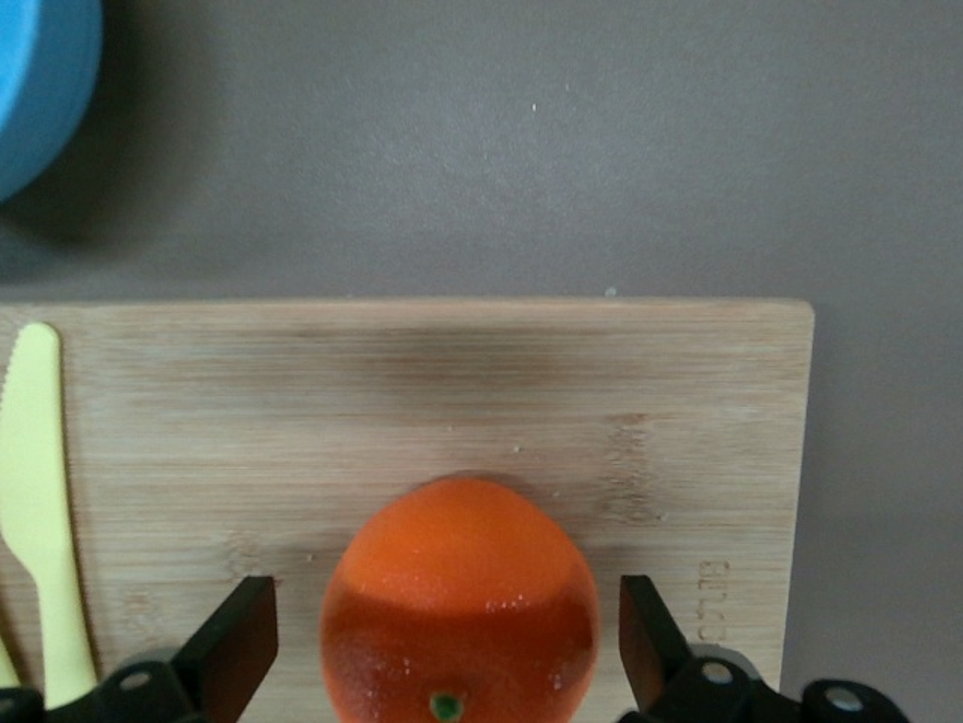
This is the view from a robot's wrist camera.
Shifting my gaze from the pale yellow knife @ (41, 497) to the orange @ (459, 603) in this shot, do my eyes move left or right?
Right
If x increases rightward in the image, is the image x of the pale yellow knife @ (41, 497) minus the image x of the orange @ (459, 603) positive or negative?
Negative
